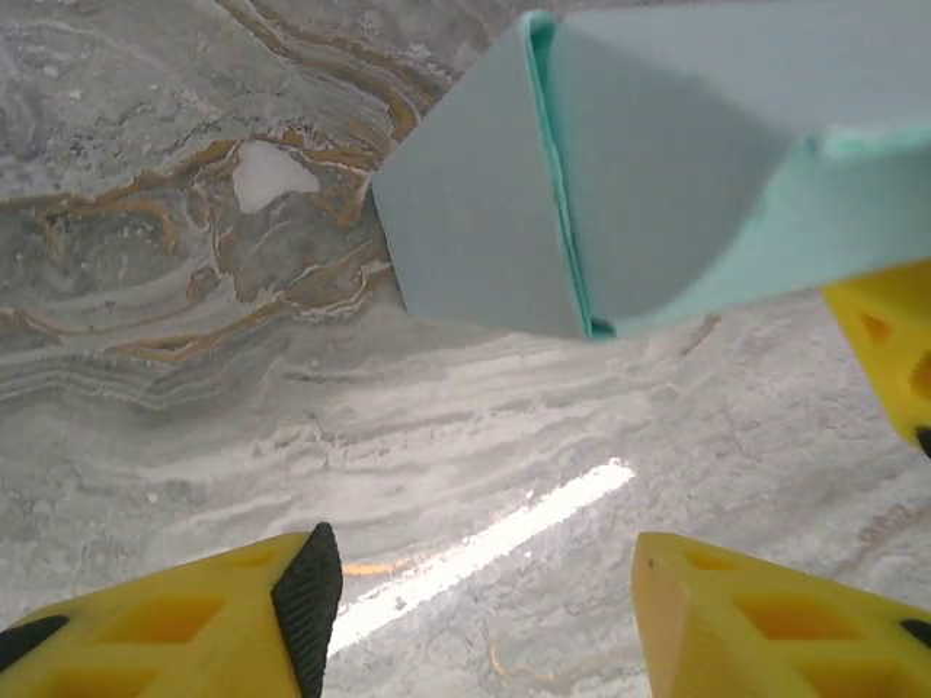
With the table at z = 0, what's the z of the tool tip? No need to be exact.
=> The tips are 0.08 meters up.
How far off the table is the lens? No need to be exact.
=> The camera is at 0.16 meters.
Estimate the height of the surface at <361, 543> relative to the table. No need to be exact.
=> Its height is 0.00 meters.
